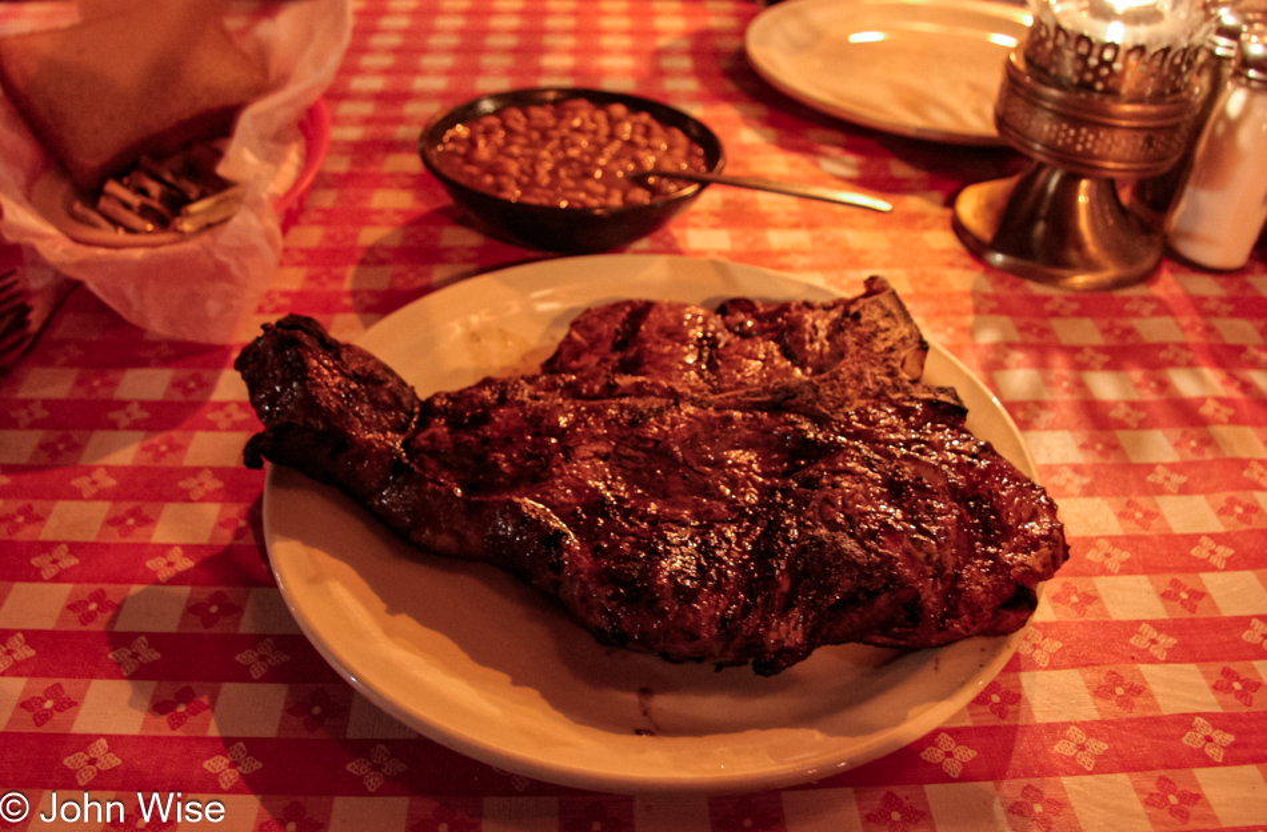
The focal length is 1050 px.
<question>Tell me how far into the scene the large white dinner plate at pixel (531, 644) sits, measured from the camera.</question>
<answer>About 37.3 cm.</answer>
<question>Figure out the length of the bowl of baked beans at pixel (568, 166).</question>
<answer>About 15.9 cm.</answer>
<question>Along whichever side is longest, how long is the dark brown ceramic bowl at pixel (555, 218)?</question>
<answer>About 14.5 cm.</answer>
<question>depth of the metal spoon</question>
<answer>About 55.6 cm.</answer>
